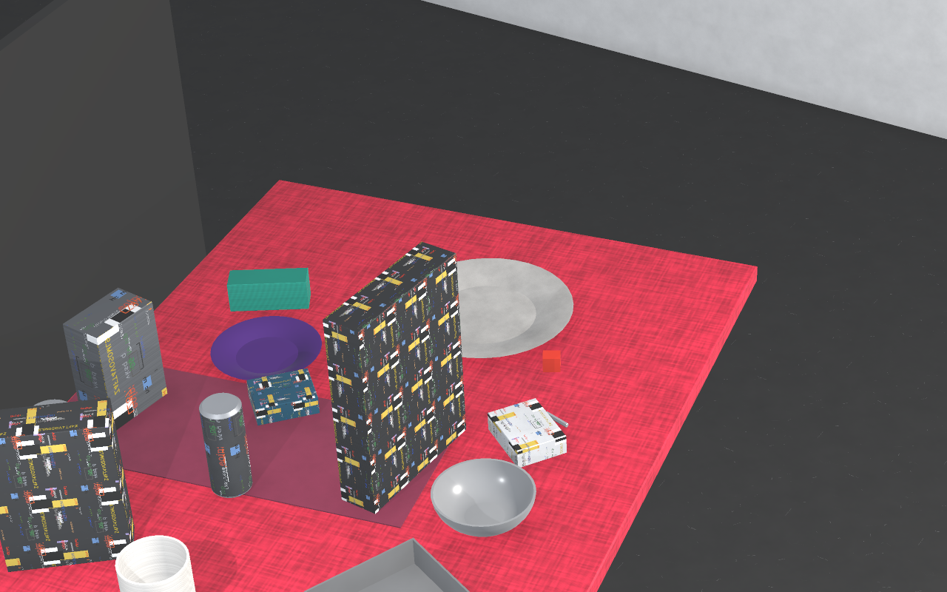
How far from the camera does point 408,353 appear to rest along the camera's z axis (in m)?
2.31

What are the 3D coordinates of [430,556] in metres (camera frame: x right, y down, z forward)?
(-0.051, 0.308, 2.224)

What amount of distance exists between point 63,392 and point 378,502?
2.454 feet

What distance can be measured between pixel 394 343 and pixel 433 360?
4.08 inches

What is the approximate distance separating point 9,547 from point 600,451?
0.75 meters

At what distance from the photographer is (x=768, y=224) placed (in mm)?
4333

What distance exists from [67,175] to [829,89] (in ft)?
8.22

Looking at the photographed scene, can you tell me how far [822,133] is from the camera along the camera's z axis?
4.67 metres

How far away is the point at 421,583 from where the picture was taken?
224.1 cm

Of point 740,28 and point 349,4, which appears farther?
point 349,4

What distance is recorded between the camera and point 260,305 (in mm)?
2739

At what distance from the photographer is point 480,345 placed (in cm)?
263.7

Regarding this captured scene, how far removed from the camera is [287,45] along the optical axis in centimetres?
521.3

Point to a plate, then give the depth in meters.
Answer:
(265, 347), 2.656 meters

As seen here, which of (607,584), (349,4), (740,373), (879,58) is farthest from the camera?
(349,4)

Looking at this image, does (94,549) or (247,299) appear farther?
(247,299)

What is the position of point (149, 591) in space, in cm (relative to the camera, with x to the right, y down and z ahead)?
(-37.0, 33.8, 214.5)

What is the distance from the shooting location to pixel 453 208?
445.3 cm
